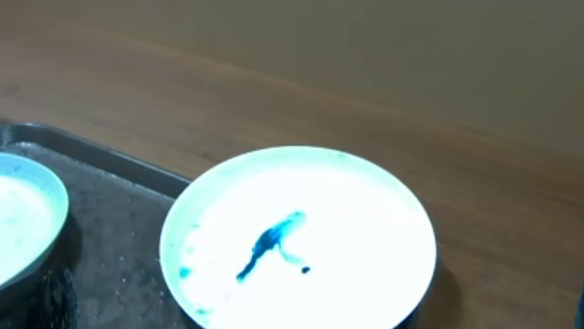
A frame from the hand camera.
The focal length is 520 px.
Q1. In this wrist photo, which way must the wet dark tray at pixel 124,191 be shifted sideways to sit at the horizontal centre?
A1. right

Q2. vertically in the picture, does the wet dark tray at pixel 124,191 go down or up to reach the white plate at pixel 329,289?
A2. down

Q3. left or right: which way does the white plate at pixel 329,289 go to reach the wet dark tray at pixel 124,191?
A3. left

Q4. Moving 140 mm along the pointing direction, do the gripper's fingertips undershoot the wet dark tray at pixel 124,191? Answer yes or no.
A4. yes

